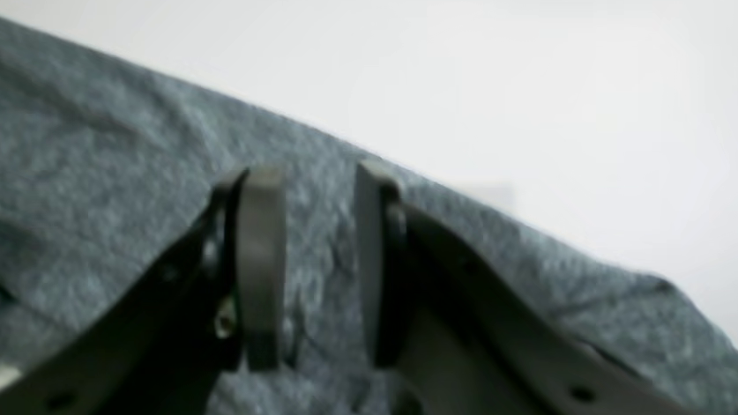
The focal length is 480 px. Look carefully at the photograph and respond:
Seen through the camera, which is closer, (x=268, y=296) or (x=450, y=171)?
(x=268, y=296)

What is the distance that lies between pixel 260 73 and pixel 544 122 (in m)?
0.154

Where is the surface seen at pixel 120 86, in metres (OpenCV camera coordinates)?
(-0.138, -0.067, 0.254)

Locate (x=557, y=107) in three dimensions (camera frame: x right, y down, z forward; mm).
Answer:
(98, -53, 267)

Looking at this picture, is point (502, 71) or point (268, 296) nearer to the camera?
point (268, 296)

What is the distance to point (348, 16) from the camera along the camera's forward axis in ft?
0.896

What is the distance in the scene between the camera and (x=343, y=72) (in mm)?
266

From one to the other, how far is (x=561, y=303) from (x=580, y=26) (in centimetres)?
15.3

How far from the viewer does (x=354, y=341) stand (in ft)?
0.716

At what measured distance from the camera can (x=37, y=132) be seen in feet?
0.829

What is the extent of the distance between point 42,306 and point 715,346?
0.317 m

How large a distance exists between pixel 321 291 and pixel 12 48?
0.229 m

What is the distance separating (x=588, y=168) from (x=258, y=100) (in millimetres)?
176

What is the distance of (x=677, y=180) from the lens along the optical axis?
0.262m

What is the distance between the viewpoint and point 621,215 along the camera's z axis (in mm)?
257

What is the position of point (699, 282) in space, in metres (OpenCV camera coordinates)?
(0.158, 0.036, 0.251)

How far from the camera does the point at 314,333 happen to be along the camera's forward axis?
218mm

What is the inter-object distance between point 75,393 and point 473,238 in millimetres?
199

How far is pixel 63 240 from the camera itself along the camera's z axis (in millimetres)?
241

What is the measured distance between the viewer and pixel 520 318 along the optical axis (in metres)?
0.072

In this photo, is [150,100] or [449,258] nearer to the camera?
[449,258]
